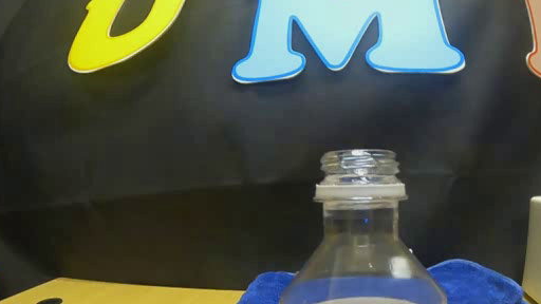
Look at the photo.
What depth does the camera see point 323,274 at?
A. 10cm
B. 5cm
A
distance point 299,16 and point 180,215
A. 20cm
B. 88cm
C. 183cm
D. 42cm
D
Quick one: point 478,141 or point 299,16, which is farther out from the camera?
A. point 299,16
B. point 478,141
A
